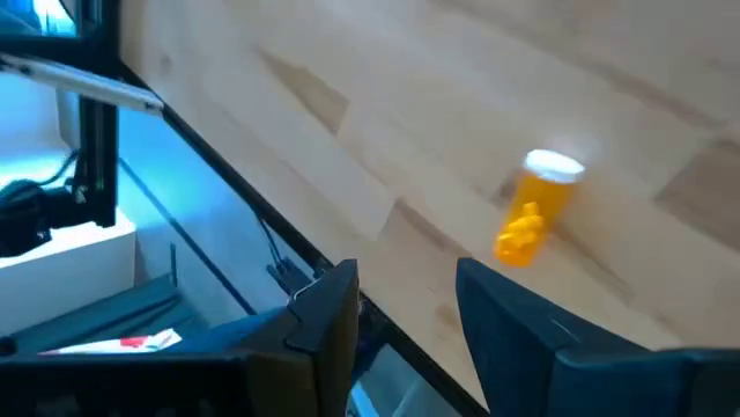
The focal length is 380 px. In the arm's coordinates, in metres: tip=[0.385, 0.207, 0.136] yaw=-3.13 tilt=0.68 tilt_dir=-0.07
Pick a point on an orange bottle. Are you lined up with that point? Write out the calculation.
Orange bottle: pixel (538, 209)
Spot straight below the gripper: (541, 190)
Offset right in the picture ≈ -0.002 m
Offset up in the picture ≈ -0.013 m
Picture right, in the arm's axes = (cos(yaw), sin(yaw)) = (cos(-3.13), sin(-3.13)) = (-1.000, -0.012)
Picture up, in the arm's axes = (-sin(yaw), cos(yaw)) = (0.012, -1.000)
Move = offset right · picture right + offset up · picture up = -0.002 · (-1.000, -0.012) + (-0.013) · (0.012, -1.000) = (0.002, 0.013) m
Goal = tip + move = (0.385, 0.207) + (0.002, 0.013) = (0.387, 0.220) m
Length of the move = √(0.002² + 0.013²) = 0.013 m
Lined up (within 0.02 m)? 0.013 < 0.02, so yes
